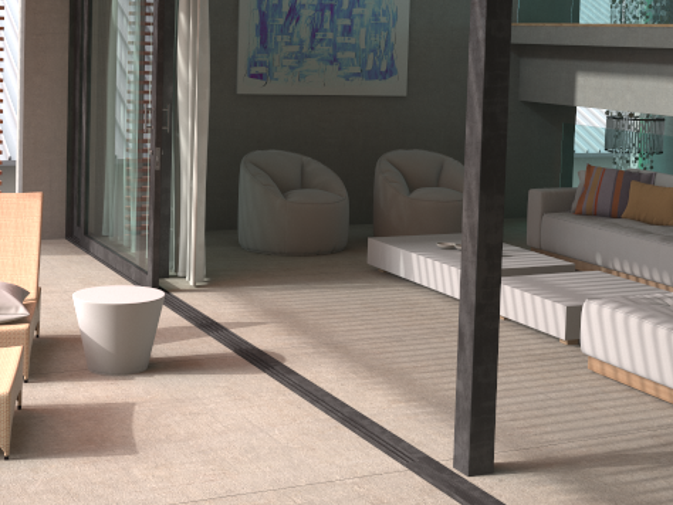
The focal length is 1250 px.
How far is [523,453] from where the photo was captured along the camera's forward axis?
5480mm

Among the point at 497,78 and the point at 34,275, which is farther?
the point at 34,275

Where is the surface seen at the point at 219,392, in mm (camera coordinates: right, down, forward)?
(-578, 687, 6371)

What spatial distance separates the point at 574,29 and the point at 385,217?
247 centimetres

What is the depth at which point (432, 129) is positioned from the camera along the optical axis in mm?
12156

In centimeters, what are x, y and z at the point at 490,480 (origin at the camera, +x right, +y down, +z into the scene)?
(62, 91, 514)

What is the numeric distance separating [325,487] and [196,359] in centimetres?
205

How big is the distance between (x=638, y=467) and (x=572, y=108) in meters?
7.95

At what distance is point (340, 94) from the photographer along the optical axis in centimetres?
1165

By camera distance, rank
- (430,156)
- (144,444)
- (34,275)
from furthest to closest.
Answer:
(430,156) → (34,275) → (144,444)

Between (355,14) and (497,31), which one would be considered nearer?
(497,31)

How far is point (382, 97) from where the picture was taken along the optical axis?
11869 mm

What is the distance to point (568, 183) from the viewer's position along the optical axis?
12692 millimetres

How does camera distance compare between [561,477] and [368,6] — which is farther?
[368,6]

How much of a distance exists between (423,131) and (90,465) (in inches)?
290

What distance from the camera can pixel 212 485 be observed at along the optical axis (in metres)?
5.08

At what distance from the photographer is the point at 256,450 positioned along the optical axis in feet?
18.1

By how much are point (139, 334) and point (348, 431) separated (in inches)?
55.1

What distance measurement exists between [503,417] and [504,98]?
1726 mm

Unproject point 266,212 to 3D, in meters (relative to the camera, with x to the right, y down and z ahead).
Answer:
(-0.56, -0.33, 10.14)

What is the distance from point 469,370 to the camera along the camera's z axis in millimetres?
5122

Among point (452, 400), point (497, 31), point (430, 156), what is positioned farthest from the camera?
point (430, 156)

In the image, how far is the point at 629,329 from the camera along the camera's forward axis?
6414 millimetres
